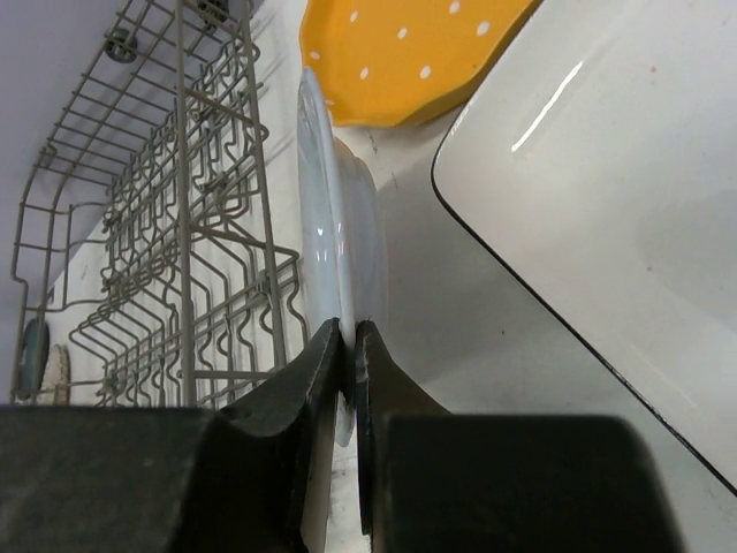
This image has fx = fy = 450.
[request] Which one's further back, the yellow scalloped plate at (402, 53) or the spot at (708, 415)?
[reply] the yellow scalloped plate at (402, 53)
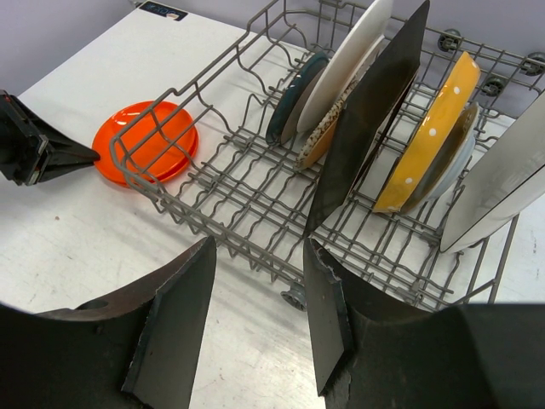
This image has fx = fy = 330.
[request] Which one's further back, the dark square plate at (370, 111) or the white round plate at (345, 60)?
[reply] the white round plate
